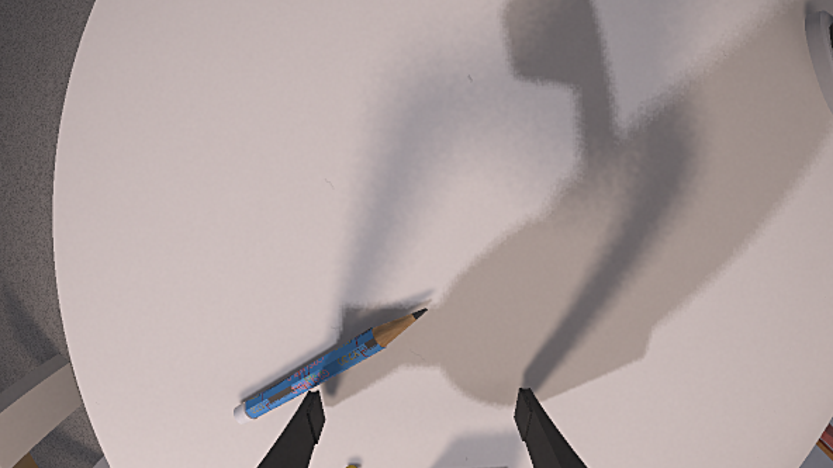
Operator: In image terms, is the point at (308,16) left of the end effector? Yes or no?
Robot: Yes.
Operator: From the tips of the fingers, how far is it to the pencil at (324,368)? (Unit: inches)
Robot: 1.7 in.
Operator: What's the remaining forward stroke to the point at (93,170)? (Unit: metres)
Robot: 0.014 m.
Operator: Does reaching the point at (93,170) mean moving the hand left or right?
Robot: Left.
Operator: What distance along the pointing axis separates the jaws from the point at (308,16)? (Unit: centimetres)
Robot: 1.0 cm.
